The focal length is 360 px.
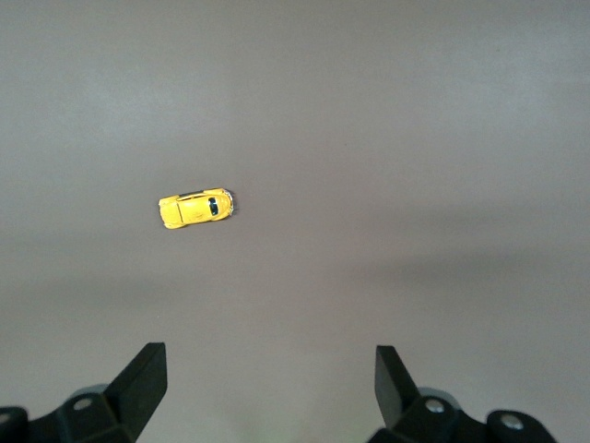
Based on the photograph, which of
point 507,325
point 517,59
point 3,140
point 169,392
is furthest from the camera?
point 169,392

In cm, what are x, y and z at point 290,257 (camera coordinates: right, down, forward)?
(-1.0, 5.3, 55.4)

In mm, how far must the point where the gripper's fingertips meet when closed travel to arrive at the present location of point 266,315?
423

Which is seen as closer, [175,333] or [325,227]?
[325,227]

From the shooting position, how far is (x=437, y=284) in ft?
1.830

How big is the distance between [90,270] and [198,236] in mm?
184

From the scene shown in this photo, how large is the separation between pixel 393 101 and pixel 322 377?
0.451 m

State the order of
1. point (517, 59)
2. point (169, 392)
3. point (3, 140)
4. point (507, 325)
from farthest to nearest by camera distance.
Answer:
point (169, 392) → point (507, 325) → point (3, 140) → point (517, 59)

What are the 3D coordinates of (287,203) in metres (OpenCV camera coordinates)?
(-0.015, -0.029, 0.535)

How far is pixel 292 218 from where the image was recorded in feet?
1.772

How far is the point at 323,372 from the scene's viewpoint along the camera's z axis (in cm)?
59.5

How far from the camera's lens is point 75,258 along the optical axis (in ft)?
1.826

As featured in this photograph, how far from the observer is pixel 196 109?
1.663 feet

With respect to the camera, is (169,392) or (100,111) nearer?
(100,111)

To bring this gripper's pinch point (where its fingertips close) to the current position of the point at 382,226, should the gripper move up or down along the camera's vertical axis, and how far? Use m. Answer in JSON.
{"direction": "up", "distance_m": 0.054}

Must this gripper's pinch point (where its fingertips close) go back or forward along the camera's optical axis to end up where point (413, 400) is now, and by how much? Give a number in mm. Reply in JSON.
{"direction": "back", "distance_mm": 52}

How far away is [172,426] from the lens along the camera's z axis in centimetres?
62.5

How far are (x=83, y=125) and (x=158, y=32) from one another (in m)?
0.170

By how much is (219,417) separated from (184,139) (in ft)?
1.550

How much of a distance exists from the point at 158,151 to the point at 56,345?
0.374m

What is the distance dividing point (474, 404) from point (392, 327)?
208 millimetres

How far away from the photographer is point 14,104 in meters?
0.506

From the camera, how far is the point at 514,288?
55.6 cm

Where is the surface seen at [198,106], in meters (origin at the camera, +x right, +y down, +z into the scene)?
(-0.140, -0.165, 0.506)

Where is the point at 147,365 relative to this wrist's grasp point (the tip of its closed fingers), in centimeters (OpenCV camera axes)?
(-4.4, -0.7, -3.3)

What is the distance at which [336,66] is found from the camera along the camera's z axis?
0.491 m
